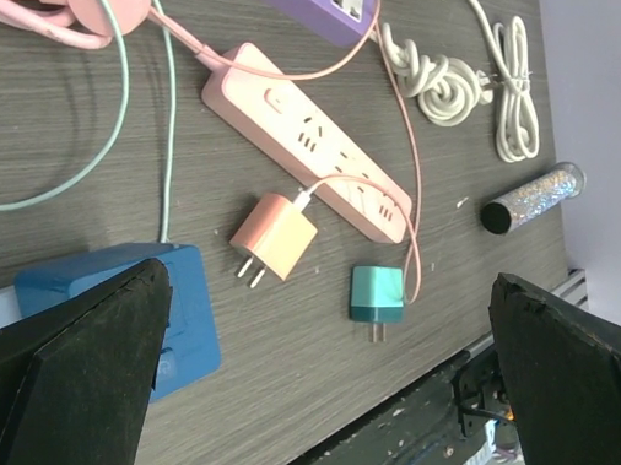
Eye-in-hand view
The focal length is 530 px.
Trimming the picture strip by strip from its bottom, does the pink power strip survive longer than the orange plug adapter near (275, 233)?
yes
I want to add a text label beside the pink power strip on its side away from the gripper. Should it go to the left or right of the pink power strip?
left
